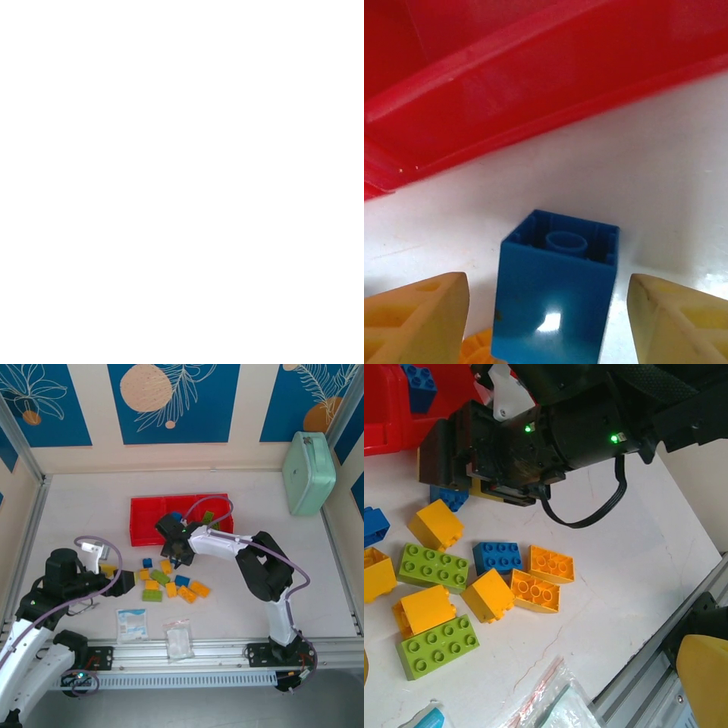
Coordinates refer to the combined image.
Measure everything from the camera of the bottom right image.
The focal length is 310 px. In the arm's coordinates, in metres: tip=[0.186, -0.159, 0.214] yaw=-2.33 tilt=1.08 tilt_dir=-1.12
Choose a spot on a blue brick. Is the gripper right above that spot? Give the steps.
Blue brick: pixel (419, 382)
Spot straight below the gripper: (381, 691)
Gap right in the image ≈ -0.031 m (as if seen from straight overhead; perspective puts the point's pixel right of the landing spot)
Gap up in the image ≈ 0.301 m
Image right, in the arm's axes = (cos(yaw), sin(yaw)) = (cos(-2.33), sin(-2.33)) = (-0.688, -0.725)
Image up, in the arm's axes = (-sin(yaw), cos(yaw)) = (0.725, -0.688)
Move = gap right × image right + gap up × image up = -0.031 × (-0.688, -0.725) + 0.301 × (0.725, -0.688) = (0.240, -0.185) m
Goal = tip + move = (0.186, -0.159) + (0.240, -0.185) = (0.426, -0.344) m
Distance to move = √(0.240² + (-0.185)²) = 0.303 m
Lined up (within 0.02 m)? 0.303 ≥ 0.02, so no
